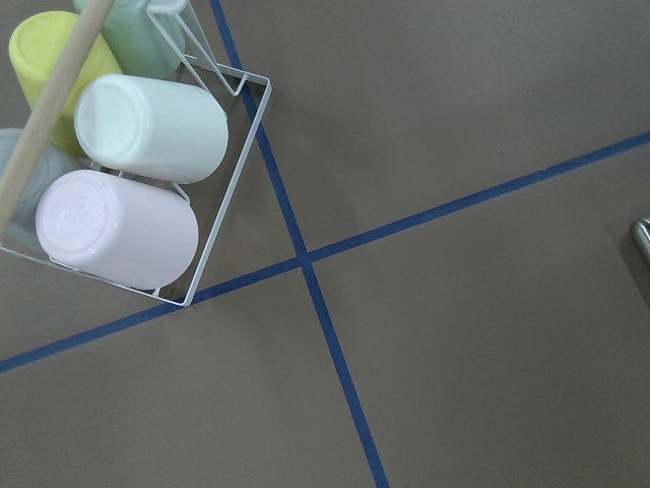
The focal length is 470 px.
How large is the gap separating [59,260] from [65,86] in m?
0.10

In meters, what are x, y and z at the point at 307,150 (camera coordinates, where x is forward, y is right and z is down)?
(0.444, -0.017, -0.090)

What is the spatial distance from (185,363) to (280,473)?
0.12 m

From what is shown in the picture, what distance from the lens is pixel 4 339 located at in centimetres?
42.1

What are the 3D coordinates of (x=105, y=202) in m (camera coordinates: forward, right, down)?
(0.271, -0.127, -0.025)

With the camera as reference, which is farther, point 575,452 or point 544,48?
point 544,48

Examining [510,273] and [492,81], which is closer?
[510,273]

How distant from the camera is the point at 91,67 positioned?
304mm

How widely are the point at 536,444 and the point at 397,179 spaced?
0.828 ft

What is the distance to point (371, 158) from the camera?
1.445 ft

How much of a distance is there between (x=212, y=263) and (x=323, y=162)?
5.44 inches

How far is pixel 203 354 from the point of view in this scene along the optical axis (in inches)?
16.16

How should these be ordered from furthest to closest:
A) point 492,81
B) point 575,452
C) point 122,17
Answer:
point 492,81 > point 575,452 > point 122,17

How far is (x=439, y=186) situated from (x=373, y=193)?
61mm

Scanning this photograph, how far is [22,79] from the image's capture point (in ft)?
0.97

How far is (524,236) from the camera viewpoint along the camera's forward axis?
420 mm

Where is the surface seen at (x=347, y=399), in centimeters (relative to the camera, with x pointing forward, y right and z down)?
(39.8, 1.9, 12.8)

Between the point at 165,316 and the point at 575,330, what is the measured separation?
1.165 ft

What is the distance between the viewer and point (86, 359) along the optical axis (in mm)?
414

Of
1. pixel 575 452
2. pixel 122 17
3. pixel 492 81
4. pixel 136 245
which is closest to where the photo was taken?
pixel 136 245

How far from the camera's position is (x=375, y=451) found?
38.9 cm

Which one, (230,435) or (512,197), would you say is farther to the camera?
(512,197)

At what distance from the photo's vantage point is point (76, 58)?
0.29 meters
